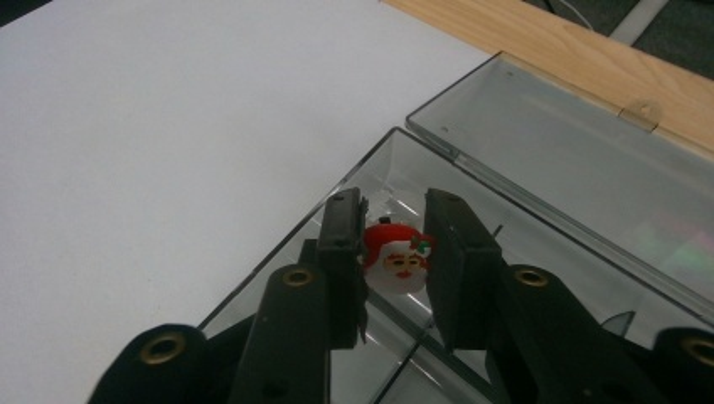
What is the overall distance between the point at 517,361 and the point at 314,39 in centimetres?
24.5

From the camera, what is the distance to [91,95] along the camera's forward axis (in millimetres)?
234

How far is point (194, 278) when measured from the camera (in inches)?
6.98

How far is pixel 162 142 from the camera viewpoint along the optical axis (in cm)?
21.6

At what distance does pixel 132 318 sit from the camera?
0.169 metres

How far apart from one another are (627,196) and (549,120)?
0.059 metres

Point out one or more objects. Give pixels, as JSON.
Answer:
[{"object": "smoky transparent plastic compartment box", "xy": [580, 192]}]

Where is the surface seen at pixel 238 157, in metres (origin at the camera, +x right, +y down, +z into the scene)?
(-0.068, -0.025, 0.210)

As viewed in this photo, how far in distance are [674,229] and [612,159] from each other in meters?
0.047

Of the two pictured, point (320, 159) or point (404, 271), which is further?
point (320, 159)

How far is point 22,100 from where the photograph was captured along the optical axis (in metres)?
0.233

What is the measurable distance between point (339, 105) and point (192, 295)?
13.6 cm

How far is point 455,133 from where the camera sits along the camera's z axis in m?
0.216

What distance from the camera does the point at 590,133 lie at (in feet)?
0.704

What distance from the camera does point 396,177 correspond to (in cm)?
18.4

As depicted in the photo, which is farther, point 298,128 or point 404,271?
point 298,128

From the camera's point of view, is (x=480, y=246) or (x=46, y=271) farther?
(x=46, y=271)

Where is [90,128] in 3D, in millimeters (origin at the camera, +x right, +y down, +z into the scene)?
(-162, -44, 222)
